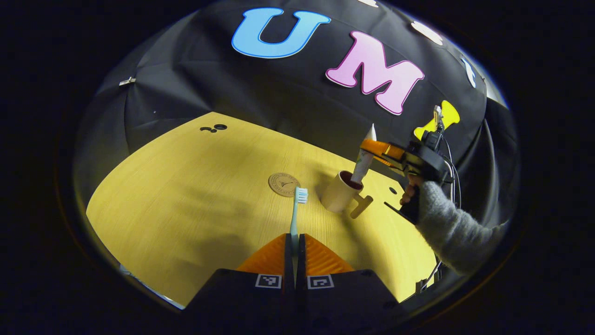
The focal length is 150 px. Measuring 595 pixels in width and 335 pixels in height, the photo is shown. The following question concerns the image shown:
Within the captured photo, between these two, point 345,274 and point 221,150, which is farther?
point 221,150

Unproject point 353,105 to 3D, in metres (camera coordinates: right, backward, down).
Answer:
(0.220, -0.493, -0.288)

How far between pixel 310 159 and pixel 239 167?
0.285 meters

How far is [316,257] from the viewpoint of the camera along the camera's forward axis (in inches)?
3.74

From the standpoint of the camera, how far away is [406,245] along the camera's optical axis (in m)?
0.340

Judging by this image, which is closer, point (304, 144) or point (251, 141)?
point (251, 141)

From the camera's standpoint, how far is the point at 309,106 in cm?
52.5

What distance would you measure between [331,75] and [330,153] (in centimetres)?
40.5

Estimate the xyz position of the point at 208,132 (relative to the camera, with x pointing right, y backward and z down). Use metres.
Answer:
(-0.325, -0.470, -0.165)

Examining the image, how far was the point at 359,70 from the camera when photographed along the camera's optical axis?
0.377m

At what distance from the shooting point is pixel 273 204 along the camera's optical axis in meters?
0.338

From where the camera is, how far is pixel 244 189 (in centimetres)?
34.3

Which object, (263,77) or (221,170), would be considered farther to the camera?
(263,77)

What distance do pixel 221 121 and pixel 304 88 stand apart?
1.267ft

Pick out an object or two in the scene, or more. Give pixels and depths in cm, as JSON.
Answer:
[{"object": "toothpaste", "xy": [363, 156], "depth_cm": 32.6}, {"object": "cup", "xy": [340, 191], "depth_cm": 34.8}, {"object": "round coaster", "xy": [283, 184], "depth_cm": 40.7}, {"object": "toothbrush", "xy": [300, 196], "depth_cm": 17.1}]

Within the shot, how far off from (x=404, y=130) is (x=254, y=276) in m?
0.749

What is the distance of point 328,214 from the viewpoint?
37.2 centimetres

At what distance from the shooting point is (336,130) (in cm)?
59.3
